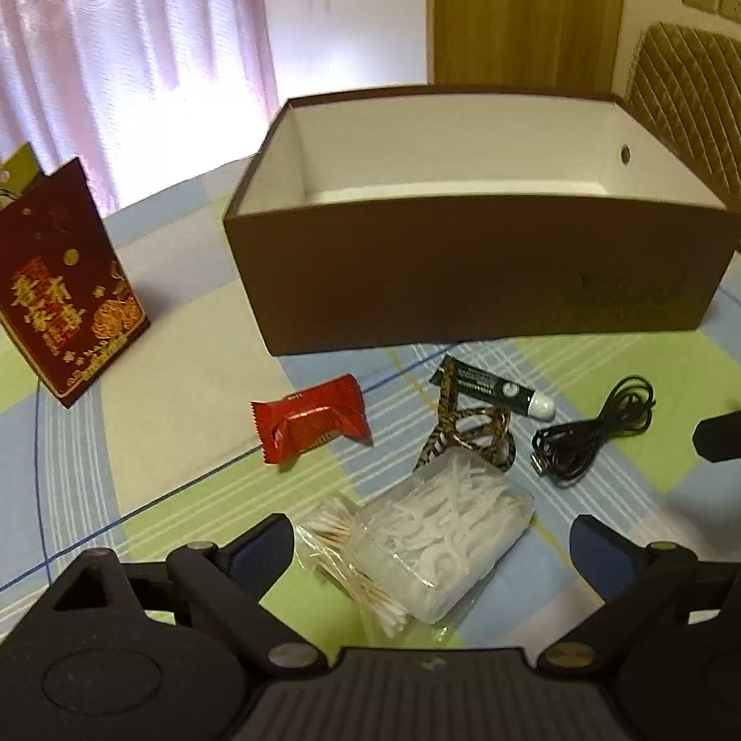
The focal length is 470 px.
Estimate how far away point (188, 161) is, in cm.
116.9
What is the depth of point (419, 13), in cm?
55.1
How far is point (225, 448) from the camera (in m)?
0.281
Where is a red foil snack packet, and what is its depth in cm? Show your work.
Position in the image: (311, 416)
Edges: (258, 434), (363, 404)
Size in the image = √((363 - 258)² + (434 - 404)²) = 109 px
Actual size ≈ 6.8 cm
Depth = focal length × actual size / size in the image = 470 × 6.8 / 109 = 29.3 cm
